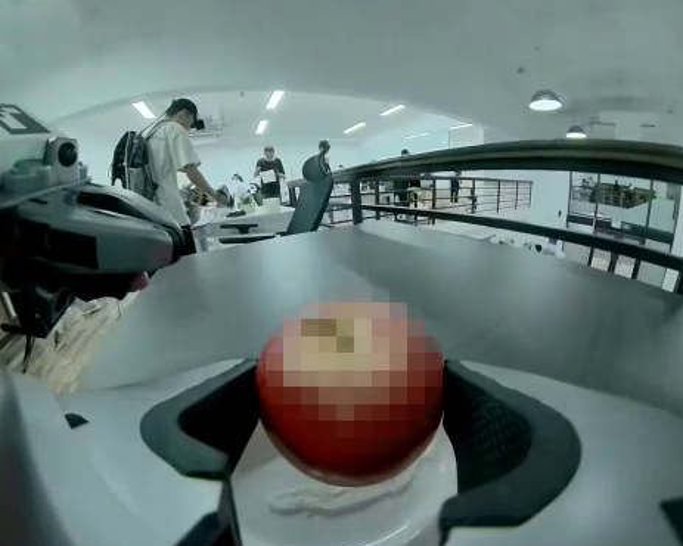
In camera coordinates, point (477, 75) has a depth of 2.8 m.
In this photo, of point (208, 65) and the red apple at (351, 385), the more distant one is point (208, 65).
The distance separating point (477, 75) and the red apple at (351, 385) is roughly 5.2 m.
